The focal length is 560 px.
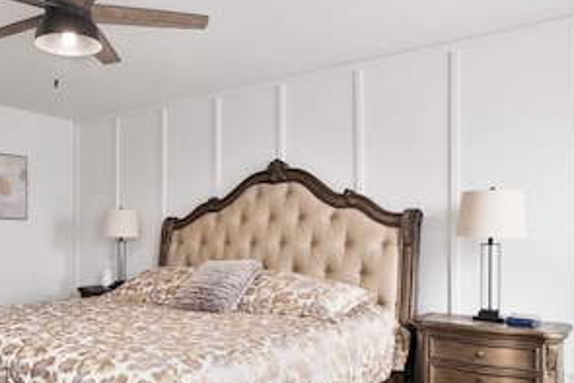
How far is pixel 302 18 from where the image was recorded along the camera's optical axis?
3.45 meters

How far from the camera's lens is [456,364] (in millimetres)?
3275

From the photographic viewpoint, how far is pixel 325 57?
4171mm

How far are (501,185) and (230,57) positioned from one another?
2005mm

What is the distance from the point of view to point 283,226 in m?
4.32

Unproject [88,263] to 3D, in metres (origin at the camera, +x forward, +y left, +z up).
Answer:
(5.67, 2.14, -0.78)

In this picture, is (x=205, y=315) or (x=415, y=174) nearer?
(x=205, y=315)

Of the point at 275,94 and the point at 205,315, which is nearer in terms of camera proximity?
the point at 205,315

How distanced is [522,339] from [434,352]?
473 mm

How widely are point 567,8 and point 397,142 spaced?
1.22 metres

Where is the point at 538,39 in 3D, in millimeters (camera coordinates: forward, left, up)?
(3741, -1495, 906)

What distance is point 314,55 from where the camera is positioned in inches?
162

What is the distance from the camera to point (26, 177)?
5.36 meters

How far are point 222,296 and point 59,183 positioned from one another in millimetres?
3077

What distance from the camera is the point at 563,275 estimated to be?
11.7 feet

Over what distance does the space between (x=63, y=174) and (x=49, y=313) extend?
3102 millimetres

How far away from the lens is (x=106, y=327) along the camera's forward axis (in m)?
2.66

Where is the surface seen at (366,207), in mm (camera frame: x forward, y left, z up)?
(4097, -543, -126)

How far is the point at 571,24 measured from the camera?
3659 mm

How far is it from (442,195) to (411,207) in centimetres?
22

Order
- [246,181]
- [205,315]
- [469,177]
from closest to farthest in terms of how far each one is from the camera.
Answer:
[205,315]
[469,177]
[246,181]

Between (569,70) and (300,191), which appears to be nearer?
(569,70)

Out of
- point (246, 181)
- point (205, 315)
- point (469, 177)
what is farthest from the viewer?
point (246, 181)
